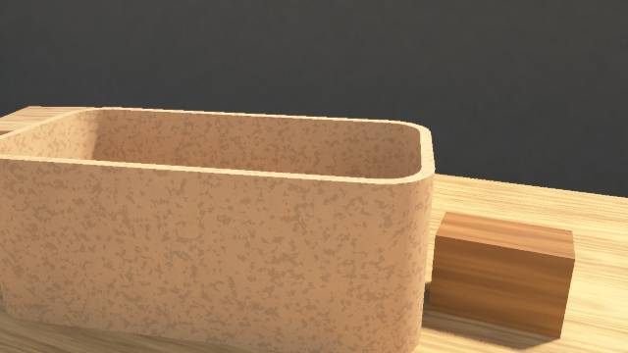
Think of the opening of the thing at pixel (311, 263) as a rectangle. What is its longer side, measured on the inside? 0.218 meters
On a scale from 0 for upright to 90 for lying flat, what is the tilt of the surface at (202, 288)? 0 degrees
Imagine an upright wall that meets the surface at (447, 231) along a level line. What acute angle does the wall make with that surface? 89 degrees
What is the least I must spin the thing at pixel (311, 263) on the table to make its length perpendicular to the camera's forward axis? 10 degrees
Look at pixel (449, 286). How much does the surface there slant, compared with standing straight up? 0 degrees
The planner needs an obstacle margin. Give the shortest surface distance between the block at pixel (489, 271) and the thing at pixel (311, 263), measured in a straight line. 0.005 meters
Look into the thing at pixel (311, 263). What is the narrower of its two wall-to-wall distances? 0.104 meters
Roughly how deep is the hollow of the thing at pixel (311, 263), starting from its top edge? 0.083 meters
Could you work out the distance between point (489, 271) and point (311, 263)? 0.097 meters
